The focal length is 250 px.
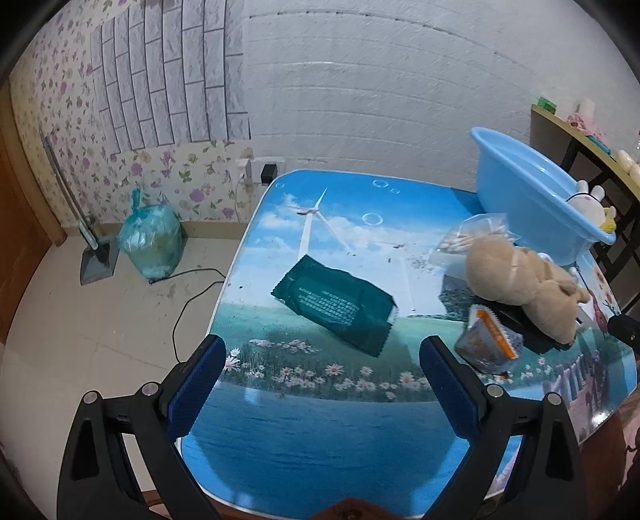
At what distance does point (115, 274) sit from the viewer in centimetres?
86.5

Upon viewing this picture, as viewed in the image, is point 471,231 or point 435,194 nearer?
point 471,231

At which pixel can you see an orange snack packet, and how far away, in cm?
(485, 340), 12.6 cm

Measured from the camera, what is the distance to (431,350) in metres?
0.096

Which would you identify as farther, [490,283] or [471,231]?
[471,231]

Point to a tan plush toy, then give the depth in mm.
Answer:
[520,282], 118 mm

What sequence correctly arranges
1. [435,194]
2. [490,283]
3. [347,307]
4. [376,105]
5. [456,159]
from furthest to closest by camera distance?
[456,159] > [376,105] > [435,194] > [347,307] > [490,283]

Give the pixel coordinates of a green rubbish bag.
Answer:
(149,244)

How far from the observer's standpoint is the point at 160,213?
80.7 centimetres

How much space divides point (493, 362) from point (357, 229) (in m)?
0.170

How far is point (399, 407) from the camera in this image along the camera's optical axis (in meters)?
0.129

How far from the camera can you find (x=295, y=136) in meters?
0.664

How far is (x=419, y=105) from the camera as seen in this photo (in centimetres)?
54.9

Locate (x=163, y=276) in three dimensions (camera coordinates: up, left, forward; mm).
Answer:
(-34, 640, 849)

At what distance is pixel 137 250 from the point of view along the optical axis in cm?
71.7

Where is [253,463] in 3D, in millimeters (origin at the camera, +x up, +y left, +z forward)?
(-112, 39, 104)

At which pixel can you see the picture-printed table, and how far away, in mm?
(328, 431), 120 mm

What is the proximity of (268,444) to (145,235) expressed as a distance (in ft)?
2.945

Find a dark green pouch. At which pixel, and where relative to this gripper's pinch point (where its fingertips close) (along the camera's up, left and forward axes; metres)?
(335, 303), offset (0.010, -0.009, 0.038)

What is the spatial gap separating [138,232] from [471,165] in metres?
1.194

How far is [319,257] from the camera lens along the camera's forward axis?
211 mm

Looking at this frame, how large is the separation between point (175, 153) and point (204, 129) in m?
0.163

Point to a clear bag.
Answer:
[468, 239]
